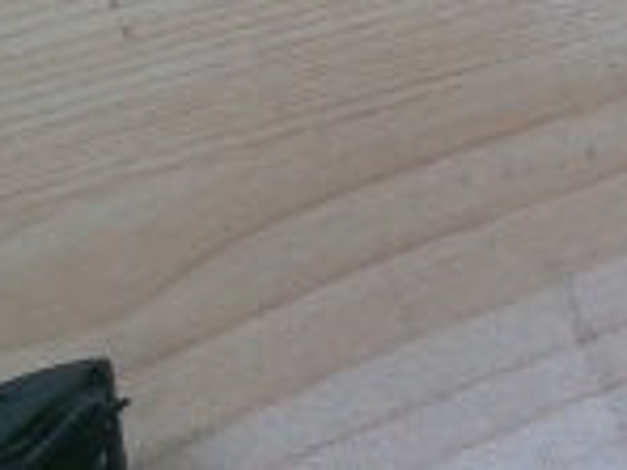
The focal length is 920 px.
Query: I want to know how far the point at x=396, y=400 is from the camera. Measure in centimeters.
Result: 10.2
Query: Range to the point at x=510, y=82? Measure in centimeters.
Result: 12.5
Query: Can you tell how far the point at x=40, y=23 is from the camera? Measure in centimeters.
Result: 14.3
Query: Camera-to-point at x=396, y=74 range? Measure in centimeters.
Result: 12.8
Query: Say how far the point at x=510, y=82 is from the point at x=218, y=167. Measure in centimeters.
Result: 4.0
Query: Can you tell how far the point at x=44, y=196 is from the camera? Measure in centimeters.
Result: 12.5
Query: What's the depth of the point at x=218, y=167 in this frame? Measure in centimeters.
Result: 12.4
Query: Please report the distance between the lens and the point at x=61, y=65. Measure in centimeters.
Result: 13.8
